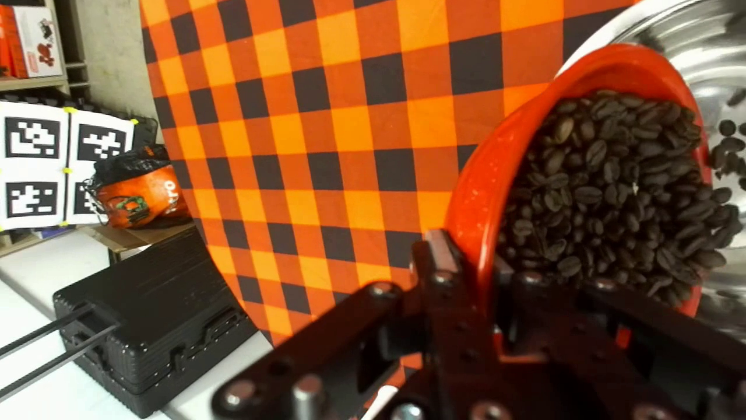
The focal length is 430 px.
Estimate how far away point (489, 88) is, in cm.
32.9
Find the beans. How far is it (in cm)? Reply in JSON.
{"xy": [606, 192], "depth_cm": 18.6}
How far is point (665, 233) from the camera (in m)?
0.192
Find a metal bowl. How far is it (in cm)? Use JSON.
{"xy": [714, 64], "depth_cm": 24.6}
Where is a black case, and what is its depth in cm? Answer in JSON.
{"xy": [145, 314], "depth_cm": 131.6}
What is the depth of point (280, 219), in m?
0.509
